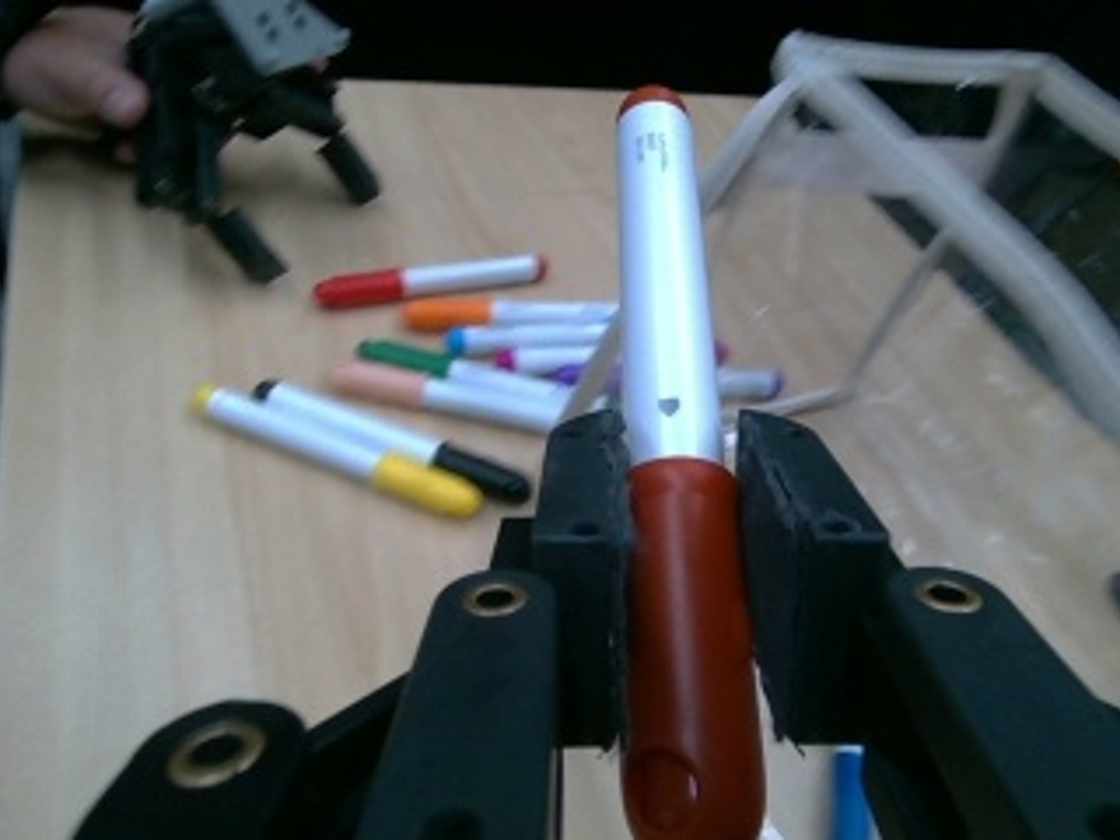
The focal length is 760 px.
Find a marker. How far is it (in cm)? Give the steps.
Position in the image: (397, 474)
Edges: (194, 396), (478, 506)
Span in the image = √((478 - 194)² + (506 - 396)²) = 305 px
Physical span ≈ 13.6 cm
Depth = focal length × physical span / span in the image = 760 × 13.6 / 305 = 33.9 cm
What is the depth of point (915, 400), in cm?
48.0
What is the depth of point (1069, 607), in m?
0.396
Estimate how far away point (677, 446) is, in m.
0.104
